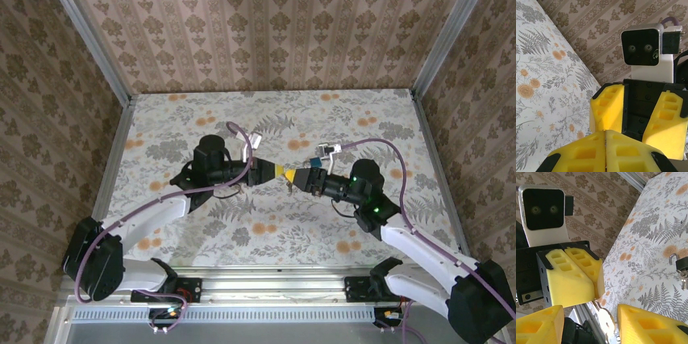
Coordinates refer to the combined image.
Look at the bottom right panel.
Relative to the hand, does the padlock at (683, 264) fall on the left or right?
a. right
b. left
a

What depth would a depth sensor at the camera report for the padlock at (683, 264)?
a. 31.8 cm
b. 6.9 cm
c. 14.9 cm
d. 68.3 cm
a

